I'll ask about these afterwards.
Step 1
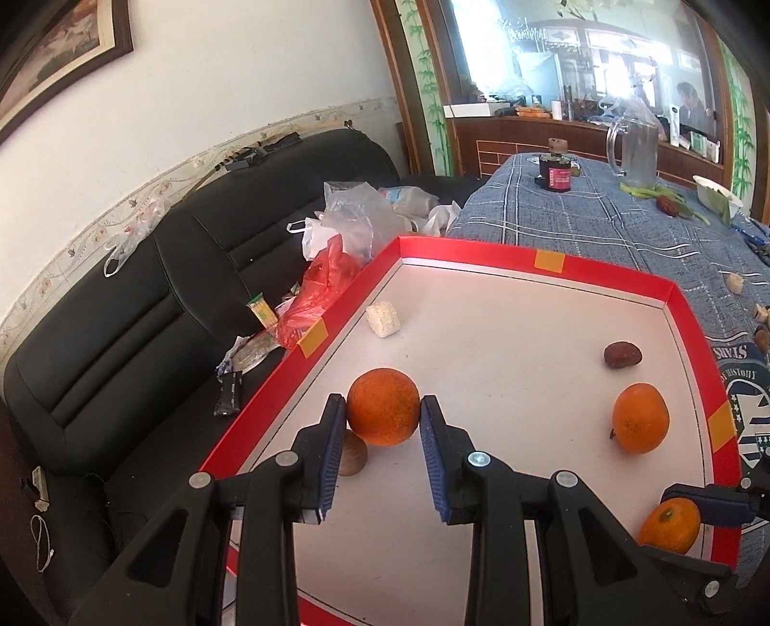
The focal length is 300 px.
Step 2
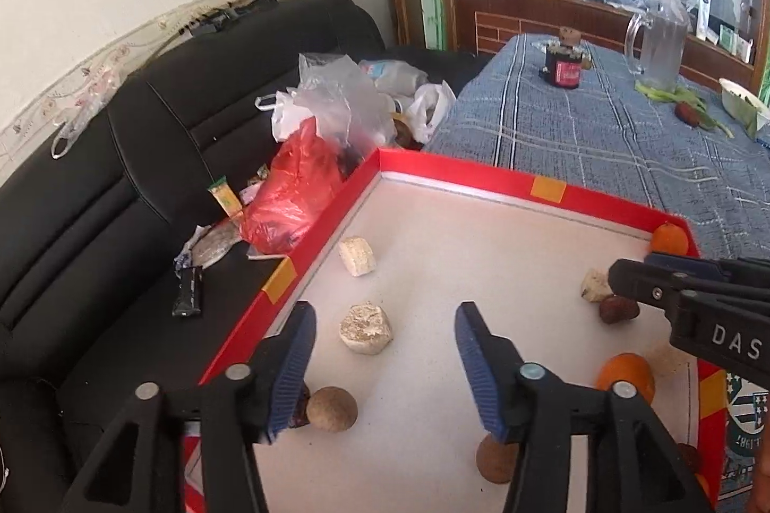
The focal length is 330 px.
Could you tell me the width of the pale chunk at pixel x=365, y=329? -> 26 mm
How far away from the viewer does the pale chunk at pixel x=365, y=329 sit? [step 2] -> 153 mm
